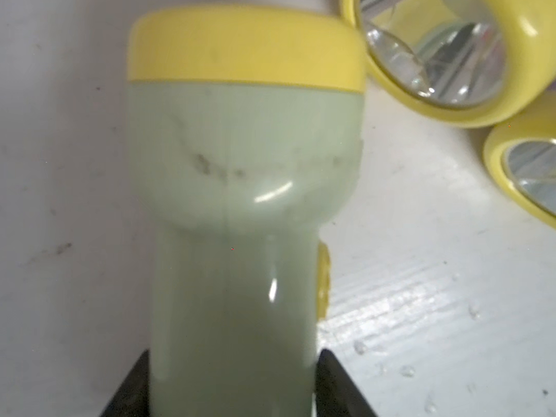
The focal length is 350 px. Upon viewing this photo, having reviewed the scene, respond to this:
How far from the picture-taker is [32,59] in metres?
0.075

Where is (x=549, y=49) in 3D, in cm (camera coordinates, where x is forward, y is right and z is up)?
(6.0, 4.4, 2.5)

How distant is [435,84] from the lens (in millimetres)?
85

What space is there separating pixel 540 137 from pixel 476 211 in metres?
0.032

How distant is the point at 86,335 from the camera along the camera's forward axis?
0.094 metres

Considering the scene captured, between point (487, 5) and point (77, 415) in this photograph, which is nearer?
point (487, 5)

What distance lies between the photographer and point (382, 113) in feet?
0.328

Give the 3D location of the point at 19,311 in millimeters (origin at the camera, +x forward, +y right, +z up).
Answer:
(88, -69, -26)

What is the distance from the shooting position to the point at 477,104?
0.077m

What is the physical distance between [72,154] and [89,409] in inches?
2.65

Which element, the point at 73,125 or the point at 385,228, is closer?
the point at 73,125

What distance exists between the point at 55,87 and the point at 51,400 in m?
0.080

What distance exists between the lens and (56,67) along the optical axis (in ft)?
0.253

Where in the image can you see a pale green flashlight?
(240,165)

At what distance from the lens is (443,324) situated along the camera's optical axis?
0.118m

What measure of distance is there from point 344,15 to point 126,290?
0.088m

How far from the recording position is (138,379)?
81 mm

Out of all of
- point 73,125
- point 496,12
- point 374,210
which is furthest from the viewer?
point 374,210
